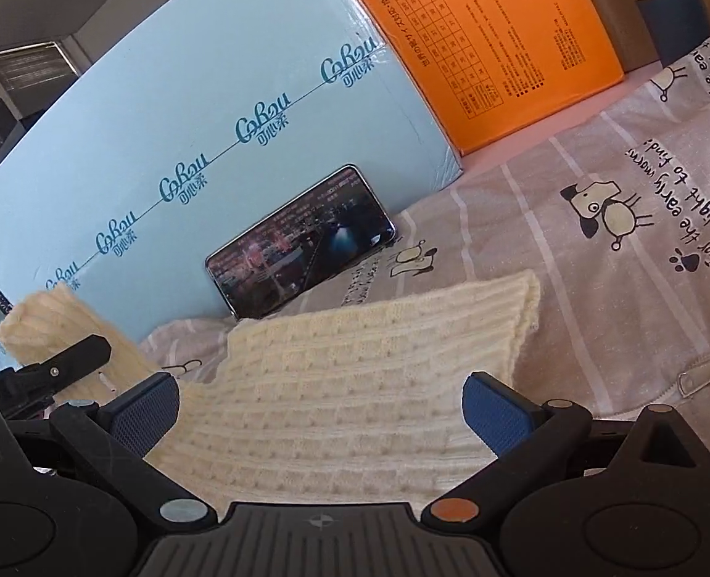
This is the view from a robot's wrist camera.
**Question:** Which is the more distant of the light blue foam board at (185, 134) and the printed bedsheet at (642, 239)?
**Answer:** The light blue foam board

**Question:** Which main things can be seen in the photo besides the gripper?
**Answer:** Cream knitwear, a phone, a light blue panel, an orange box and printed fabric

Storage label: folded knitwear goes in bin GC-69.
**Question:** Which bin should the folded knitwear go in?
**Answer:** Bin GC-69

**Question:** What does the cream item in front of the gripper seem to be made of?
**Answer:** Knitted yarn

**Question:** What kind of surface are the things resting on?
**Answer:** They are resting on a greyish fabric with white stripes and cartoon dogs printed on it.

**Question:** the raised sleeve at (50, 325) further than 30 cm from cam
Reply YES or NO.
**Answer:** NO

